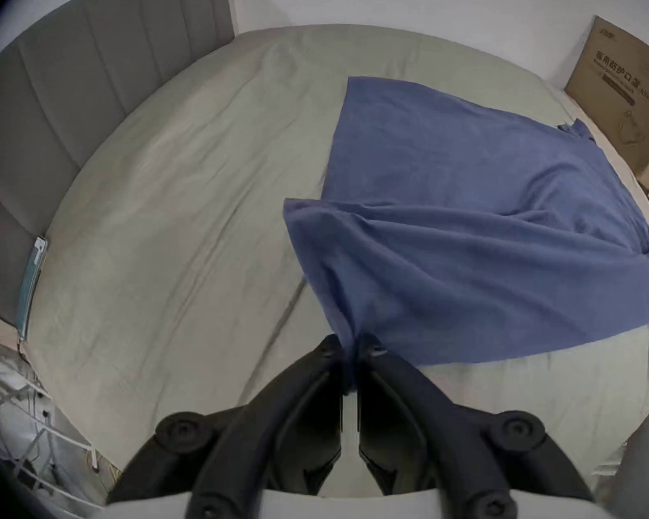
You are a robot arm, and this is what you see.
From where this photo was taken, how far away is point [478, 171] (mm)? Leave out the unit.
195
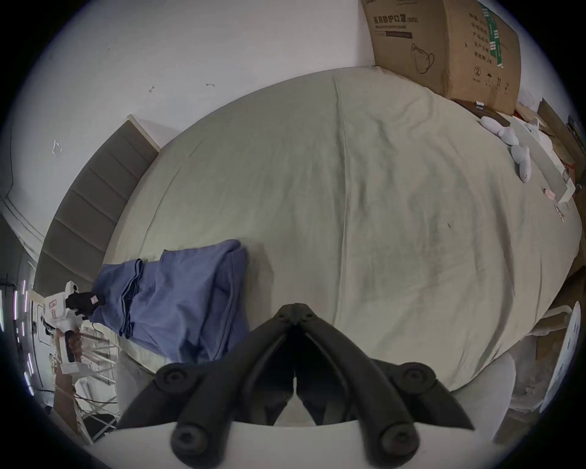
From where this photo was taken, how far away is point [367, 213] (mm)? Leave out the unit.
193
